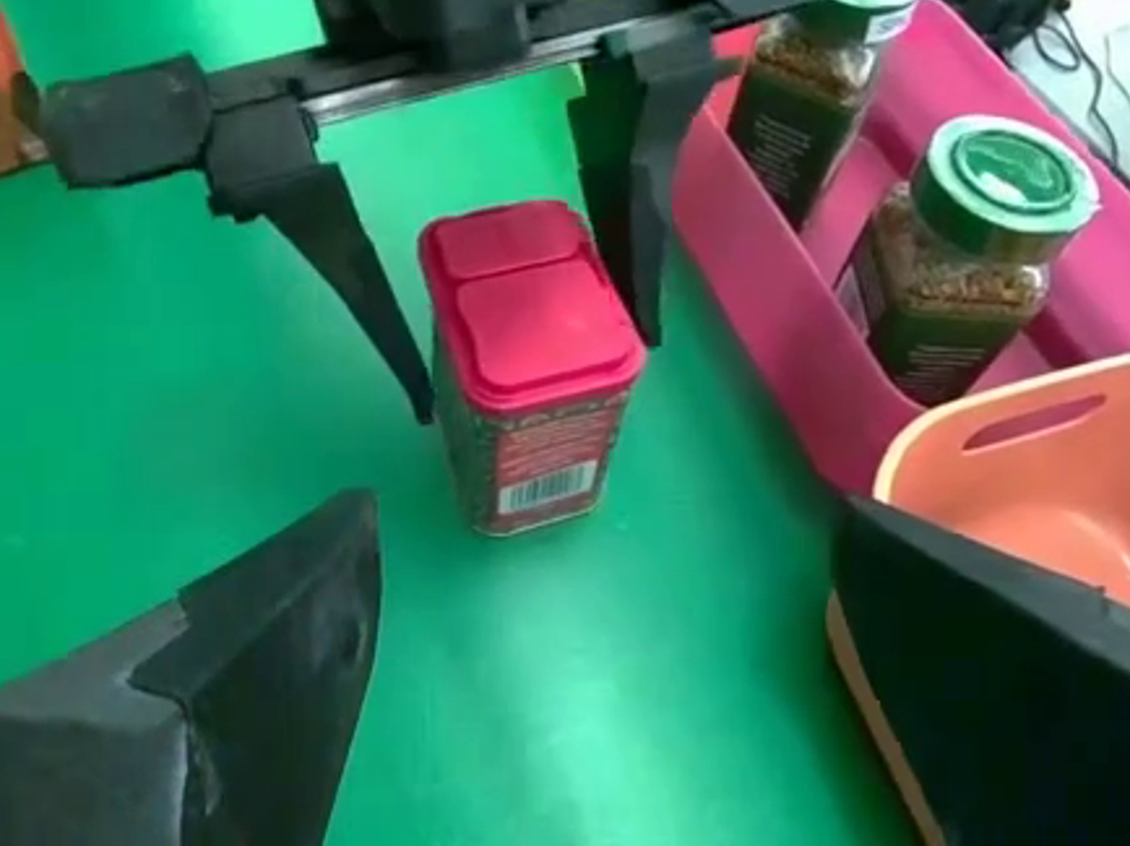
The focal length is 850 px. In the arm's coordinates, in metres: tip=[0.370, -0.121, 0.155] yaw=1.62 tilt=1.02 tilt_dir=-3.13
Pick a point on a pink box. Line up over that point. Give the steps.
Pink box: pixel (527, 396)
Spot straight below the gripper: (534, 792)
Offset right in the image ≈ -0.008 m
Offset up in the image ≈ 0.075 m
Image right, in the arm's axes = (cos(yaw), sin(yaw)) = (cos(1.62), sin(1.62)) = (-0.049, 0.999)
Image up, in the arm's axes = (-sin(yaw), cos(yaw)) = (-0.999, -0.049)
Move = offset right × image right + offset up × image up = -0.008 × (-0.049, 0.999) + 0.075 × (-0.999, -0.049) = (-0.075, -0.012) m
Target = tip + move = (0.370, -0.121) + (-0.075, -0.012) = (0.295, -0.133) m
Length of the move = √((-0.075)² + (-0.012)²) = 0.076 m
Lined up before the move (within 0.02 m)? 0.076 ≥ 0.02, so no
